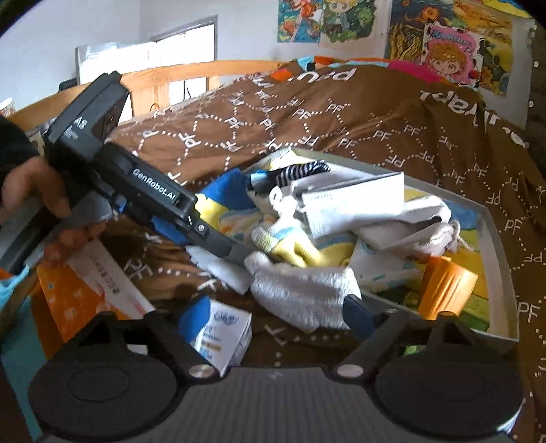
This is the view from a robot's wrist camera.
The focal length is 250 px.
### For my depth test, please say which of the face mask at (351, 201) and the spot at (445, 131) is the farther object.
spot at (445, 131)

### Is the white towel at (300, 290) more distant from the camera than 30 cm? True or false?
false

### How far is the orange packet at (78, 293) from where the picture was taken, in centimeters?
14.8

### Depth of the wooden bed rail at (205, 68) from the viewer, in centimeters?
61.9

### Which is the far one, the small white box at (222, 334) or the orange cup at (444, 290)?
small white box

